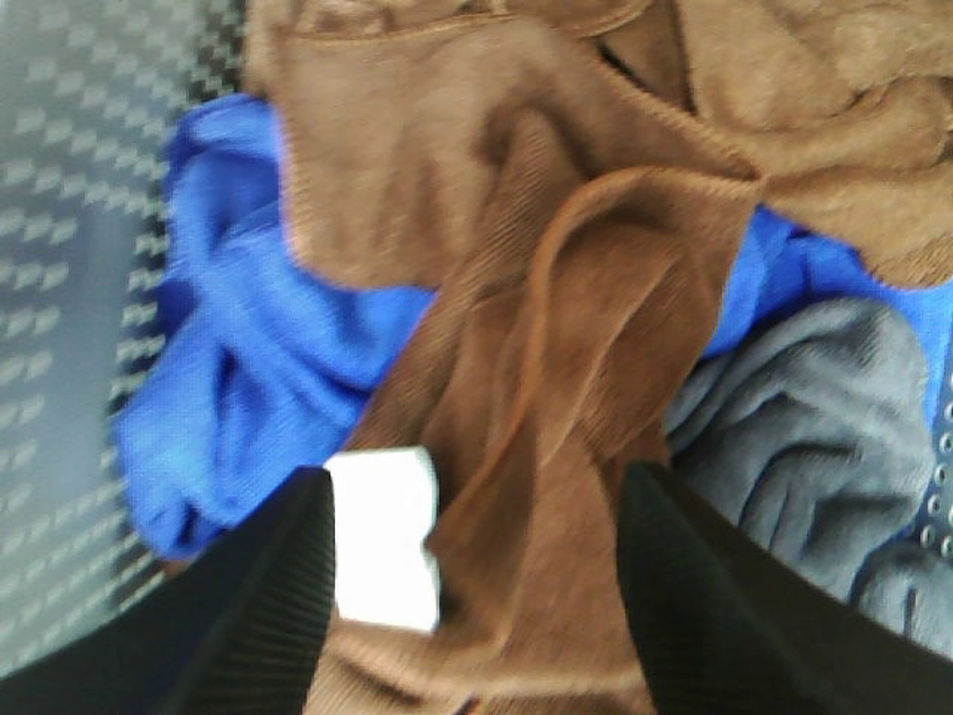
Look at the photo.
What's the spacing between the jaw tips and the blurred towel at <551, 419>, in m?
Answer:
roughly 0.056 m
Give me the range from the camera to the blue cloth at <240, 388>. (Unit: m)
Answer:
roughly 0.212 m
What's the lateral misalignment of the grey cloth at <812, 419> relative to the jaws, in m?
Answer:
0.101 m right
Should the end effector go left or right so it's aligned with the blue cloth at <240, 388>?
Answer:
left
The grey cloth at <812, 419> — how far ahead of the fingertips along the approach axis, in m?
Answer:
roughly 0.092 m
